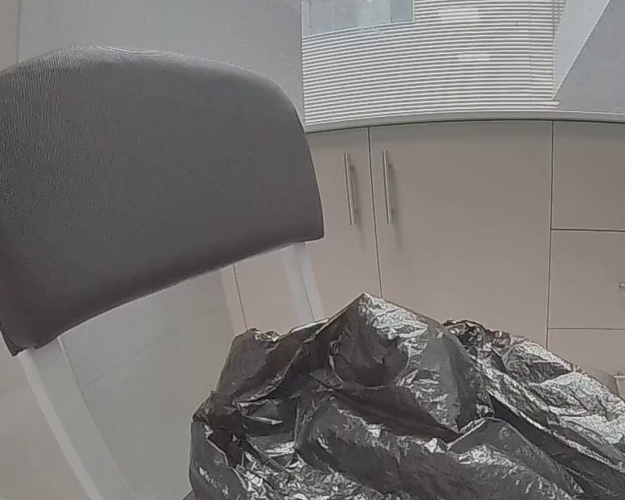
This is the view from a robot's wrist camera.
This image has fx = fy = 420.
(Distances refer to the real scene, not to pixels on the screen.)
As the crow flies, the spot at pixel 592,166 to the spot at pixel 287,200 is 60 centimetres.
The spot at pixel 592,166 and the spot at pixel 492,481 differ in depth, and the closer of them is the spot at pixel 492,481.
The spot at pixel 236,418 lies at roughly 35 centimetres from the camera.
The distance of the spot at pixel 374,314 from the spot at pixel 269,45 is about 121 centimetres.
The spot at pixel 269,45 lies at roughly 133 centimetres from the camera.
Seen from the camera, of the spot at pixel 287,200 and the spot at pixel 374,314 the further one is the spot at pixel 287,200.
